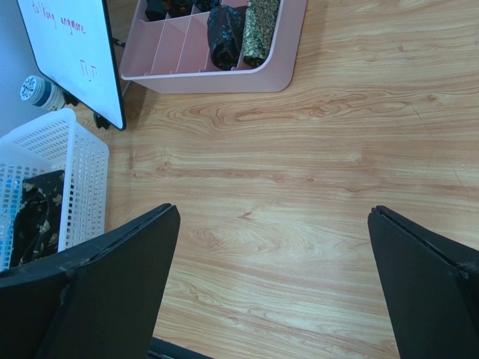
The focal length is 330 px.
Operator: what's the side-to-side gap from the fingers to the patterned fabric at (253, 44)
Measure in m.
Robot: Should be 0.026 metres to the left.
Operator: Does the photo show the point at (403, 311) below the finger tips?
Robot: Yes.
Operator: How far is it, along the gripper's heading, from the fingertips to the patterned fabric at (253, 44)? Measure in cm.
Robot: 32.7 centimetres ahead.
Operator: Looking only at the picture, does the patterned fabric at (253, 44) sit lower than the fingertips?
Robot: No.
